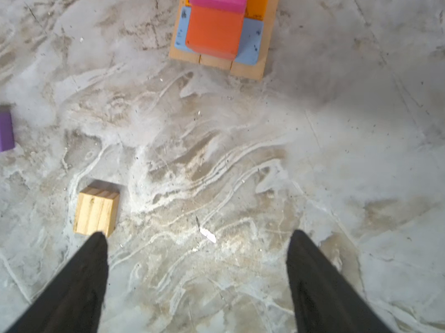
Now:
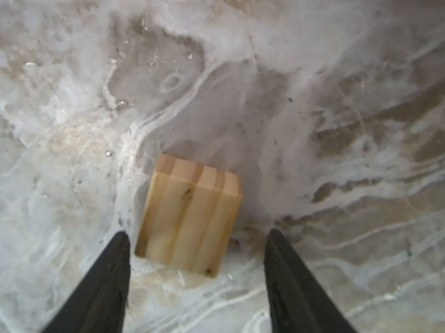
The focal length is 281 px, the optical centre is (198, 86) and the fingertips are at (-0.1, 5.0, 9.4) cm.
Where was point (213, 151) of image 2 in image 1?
[108, 183]
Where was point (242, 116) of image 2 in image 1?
[118, 167]
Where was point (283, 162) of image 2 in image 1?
[137, 186]
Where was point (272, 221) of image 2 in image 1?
[136, 214]
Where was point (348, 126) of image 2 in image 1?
[162, 167]
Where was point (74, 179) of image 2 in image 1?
[50, 202]
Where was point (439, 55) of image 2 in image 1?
[192, 134]
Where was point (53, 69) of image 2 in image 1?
[42, 154]
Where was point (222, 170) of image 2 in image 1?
[111, 192]
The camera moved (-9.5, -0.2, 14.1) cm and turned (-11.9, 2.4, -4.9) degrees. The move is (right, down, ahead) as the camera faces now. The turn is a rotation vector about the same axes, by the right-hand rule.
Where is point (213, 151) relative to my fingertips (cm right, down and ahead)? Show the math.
In image 1: (108, 183)
Lens distortion: small
Without the rotation = (108, 183) rotated by (11.9, -2.4, 4.9) degrees = (94, 114)
Shift in x = 94 - 213 = -119 px
Pixels from centre = 94 - 198 = -104 px
Depth = (focal length × move right - pixels from centre × move ahead) / shift = (281 × (-9.5) - (-104) × 14.1) / (-119) = (-2669.5 - (-1466.4)) / (-119) = -1203.1 / (-119) = 10.1 cm
Right of the camera = (x - centre x) × depth / focal length = (213 - 198) × 10.1 / 281 = 0.5 cm
Down from the camera = (y - centre y) × depth / focal length = (151 - 86) × 10.1 / 281 = 2.3 cm
Offset = (right, down, depth) - fingertips = (0.5, 2.3, 10.1) - (-0.1, 5.0, 9.4) = (0.6, -2.7, 0.7) cm
Would closing now pinch that exact spot? no
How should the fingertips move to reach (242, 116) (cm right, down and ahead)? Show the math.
In image 1: (118, 167)
Lens distortion: small
Without the rotation = (118, 167) rotated by (11.9, -2.4, 4.9) degrees = (104, 100)
Shift in x = 104 - 242 = -138 px
Pixels from centre = 104 - 198 = -94 px
Depth = (focal length × move right - pixels from centre × move ahead) / shift = (281 × (-9.5) - (-94) × 14.1) / (-138) = (-2669.5 - (-1325.4)) / (-138) = -1344.1 / (-138) = 9.7 cm
Right of the camera = (x - centre x) × depth / focal length = (242 - 198) × 9.7 / 281 = 1.5 cm
Down from the camera = (y - centre y) × depth / focal length = (116 - 86) × 9.7 / 281 = 1.0 cm
Offset = (right, down, depth) - fingertips = (1.5, 1.0, 9.7) - (-0.1, 5.0, 9.4) = (1.6, -4.0, 0.3) cm
Would closing now pinch that exact spot? no
